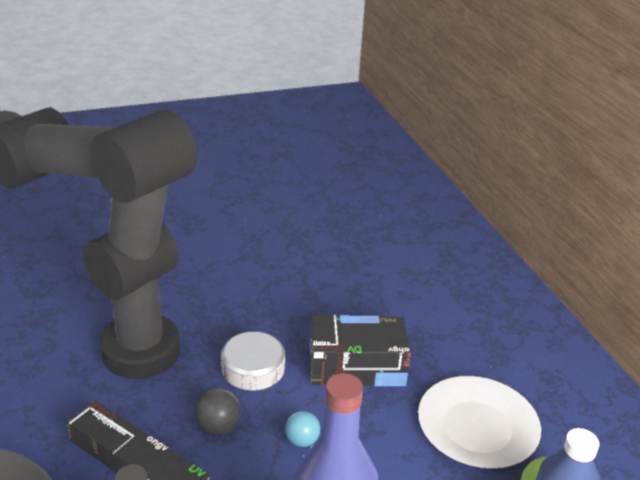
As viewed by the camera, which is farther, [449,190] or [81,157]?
[449,190]

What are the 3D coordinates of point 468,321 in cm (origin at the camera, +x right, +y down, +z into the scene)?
(22.2, 12.2, 122.2)

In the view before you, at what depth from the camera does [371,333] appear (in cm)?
109.6

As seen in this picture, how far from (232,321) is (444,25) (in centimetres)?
68.6

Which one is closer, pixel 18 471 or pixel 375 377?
pixel 18 471

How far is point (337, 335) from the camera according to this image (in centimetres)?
109.0

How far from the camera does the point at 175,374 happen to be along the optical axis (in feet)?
3.616

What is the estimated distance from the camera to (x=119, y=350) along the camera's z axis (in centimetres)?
108.5

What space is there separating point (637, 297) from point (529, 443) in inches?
10.11

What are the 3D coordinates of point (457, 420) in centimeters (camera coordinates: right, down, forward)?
(17.7, 23.2, 105.3)

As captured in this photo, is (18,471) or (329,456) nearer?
(329,456)

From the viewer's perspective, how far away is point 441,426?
40.95 inches

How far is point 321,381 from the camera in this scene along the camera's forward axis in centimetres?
109.3

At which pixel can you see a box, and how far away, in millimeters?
[359, 349], 1070 millimeters

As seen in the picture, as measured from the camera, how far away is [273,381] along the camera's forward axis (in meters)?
1.086

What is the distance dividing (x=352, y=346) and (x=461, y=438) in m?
0.180

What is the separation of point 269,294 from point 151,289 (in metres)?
0.250

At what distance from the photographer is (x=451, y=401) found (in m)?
1.076

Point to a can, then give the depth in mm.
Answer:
(253,361), 1080 mm
